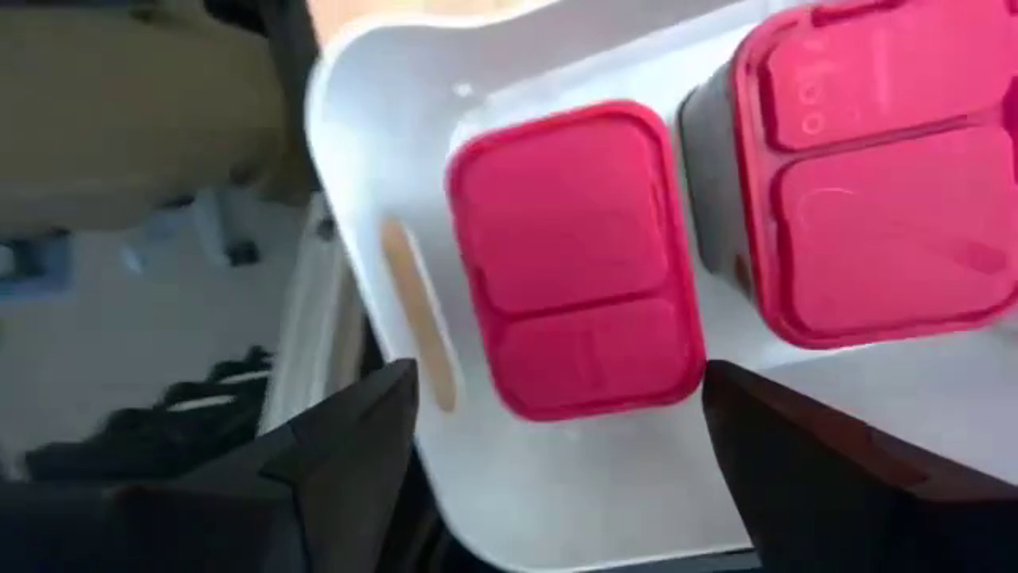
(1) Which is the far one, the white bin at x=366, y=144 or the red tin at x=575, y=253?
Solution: That's the white bin.
